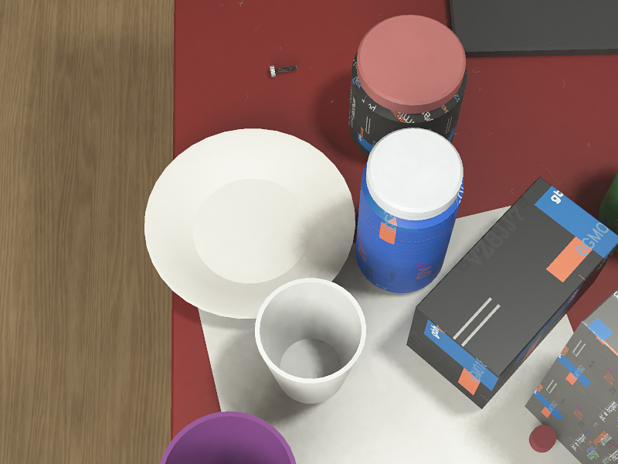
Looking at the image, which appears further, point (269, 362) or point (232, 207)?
point (232, 207)

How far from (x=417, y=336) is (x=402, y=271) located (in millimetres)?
46

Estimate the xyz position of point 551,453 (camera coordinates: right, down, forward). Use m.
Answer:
(0.167, 0.152, 0.714)

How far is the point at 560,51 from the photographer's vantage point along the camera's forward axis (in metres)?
0.848

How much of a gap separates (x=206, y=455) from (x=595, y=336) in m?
0.257

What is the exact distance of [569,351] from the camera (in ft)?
1.999

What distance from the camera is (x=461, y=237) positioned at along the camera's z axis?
0.784 metres

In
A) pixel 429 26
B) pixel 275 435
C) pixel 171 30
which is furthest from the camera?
pixel 171 30

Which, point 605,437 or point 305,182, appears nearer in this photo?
point 605,437

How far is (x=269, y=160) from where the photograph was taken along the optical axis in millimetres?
800

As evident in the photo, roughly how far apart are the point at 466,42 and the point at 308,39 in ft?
0.426

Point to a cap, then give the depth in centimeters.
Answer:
[542,438], 70.7 centimeters

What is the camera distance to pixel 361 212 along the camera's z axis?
2.273ft

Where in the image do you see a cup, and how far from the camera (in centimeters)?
(310, 337), 74.4 centimeters

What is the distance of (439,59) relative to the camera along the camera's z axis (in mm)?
740

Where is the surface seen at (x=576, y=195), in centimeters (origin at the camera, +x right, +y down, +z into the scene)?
(20.7, -2.8, 80.0)

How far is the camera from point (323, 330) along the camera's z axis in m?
0.732

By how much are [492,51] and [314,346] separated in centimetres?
29.1

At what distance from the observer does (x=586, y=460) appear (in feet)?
2.291
